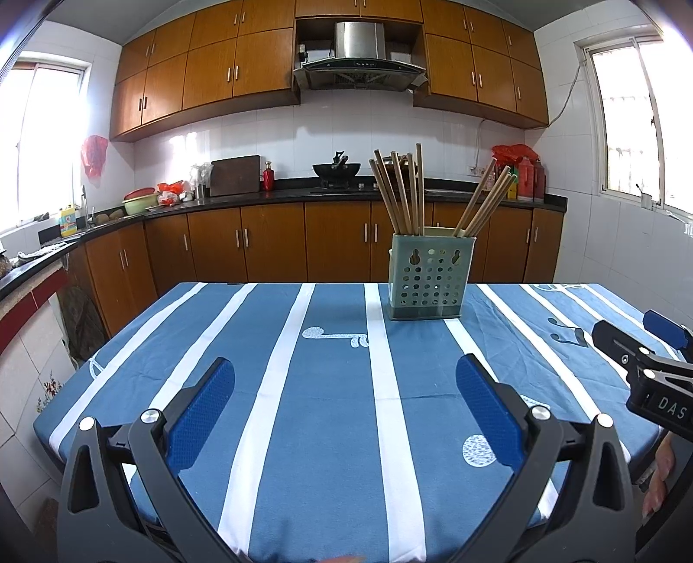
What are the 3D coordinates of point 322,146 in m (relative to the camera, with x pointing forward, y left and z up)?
(1.814, 0.172, 1.004)

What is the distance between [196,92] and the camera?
1.273 meters

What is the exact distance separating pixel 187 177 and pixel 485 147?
249.8 centimetres

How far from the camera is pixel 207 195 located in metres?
1.828

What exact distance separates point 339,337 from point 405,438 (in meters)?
0.192

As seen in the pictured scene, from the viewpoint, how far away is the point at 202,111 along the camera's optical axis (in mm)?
1441

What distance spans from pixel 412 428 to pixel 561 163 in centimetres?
225.9

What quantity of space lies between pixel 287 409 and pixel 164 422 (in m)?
0.212

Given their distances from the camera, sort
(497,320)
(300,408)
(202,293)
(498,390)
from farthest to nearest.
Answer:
(202,293)
(497,320)
(300,408)
(498,390)

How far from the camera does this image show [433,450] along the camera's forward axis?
19.9 centimetres

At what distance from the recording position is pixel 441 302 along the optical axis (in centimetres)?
41.8

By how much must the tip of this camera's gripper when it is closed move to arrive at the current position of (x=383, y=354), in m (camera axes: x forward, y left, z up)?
(0.213, -0.051, -0.063)

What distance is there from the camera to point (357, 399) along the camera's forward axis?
26.8cm

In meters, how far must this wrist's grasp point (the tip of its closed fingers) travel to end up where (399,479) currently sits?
0.144

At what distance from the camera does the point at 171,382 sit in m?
0.268

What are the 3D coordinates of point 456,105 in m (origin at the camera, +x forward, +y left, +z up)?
(1.554, -0.826, 1.307)

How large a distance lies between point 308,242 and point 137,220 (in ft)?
3.841

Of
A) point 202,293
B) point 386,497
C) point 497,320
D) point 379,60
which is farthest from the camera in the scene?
point 379,60

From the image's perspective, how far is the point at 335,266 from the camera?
62.00 inches

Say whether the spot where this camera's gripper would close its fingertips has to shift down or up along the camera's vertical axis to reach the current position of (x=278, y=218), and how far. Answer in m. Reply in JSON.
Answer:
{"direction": "up", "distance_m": 0.391}

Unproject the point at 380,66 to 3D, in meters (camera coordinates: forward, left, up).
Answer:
(1.249, -0.213, 1.328)

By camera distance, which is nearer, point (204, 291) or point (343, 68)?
point (204, 291)

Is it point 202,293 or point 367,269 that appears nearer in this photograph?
point 202,293

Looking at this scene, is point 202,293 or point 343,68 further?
point 343,68

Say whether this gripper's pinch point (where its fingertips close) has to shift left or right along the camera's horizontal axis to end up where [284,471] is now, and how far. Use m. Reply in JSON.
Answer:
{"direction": "left", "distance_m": 0.052}

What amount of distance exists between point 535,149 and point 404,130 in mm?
1212

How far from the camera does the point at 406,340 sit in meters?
0.374
